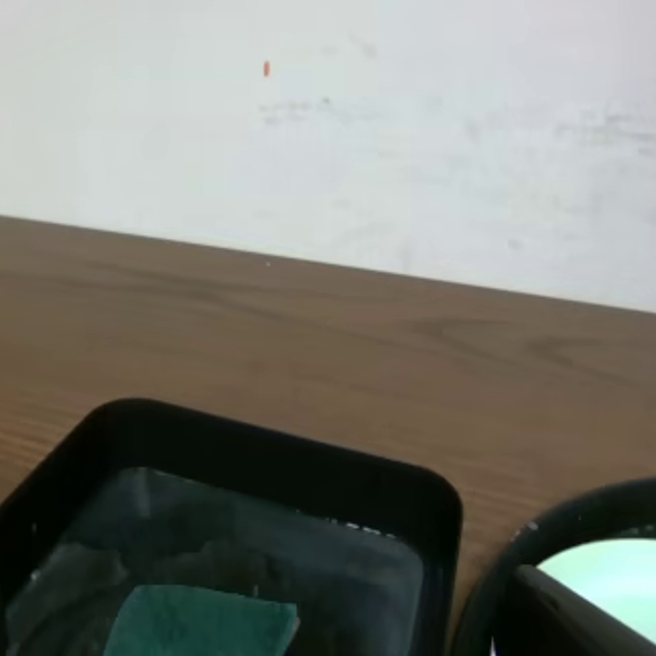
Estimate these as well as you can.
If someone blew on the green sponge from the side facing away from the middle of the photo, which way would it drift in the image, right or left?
right
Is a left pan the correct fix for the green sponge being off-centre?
yes
